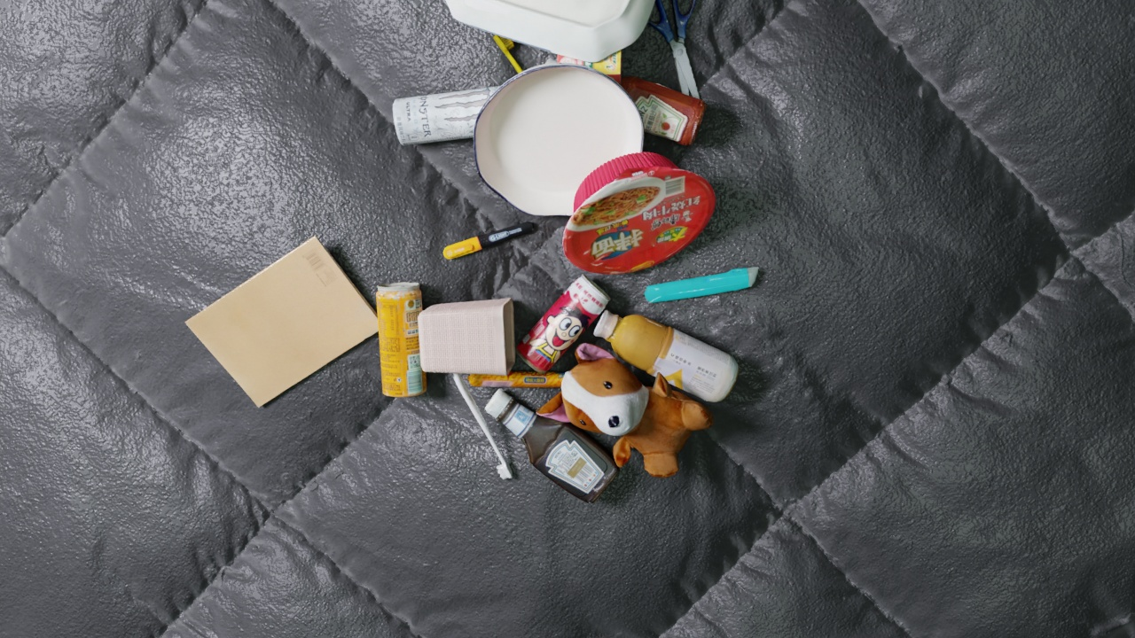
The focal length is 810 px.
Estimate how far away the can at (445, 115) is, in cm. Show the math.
Edge pixels: (393, 102), (497, 89)
Actual size parallel to the image plane ~ 13.1 cm
Apparent size = sqrt((497 - 393)**2 + (102 - 89)**2) = 105 px
Depth = focal length * actual size / apparent size = 810 * 13.1 / 105 = 101.1 cm
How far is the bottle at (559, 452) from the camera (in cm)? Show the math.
Edge pixels: (490, 399), (607, 486)
Actual size parallel to the image plane ~ 19.7 cm
Apparent size = sqrt((607 - 490)**2 + (486 - 399)**2) = 146 px
Depth = focal length * actual size / apparent size = 810 * 19.7 / 146 = 109.3 cm
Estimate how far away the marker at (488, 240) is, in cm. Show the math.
Edge pixels: (442, 255), (535, 224)
Actual size parallel to the image plane ~ 12.7 cm
Apparent size = sqrt((535 - 442)**2 + (255 - 224)**2) = 98 px
Depth = focal length * actual size / apparent size = 810 * 12.7 / 98 = 105.0 cm
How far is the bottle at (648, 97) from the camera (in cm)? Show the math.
Edge pixels: (556, 57), (695, 138)
Actual size parallel to the image plane ~ 19.8 cm
Apparent size = sqrt((695 - 556)**2 + (138 - 57)**2) = 161 px
Depth = focal length * actual size / apparent size = 810 * 19.8 / 161 = 99.6 cm
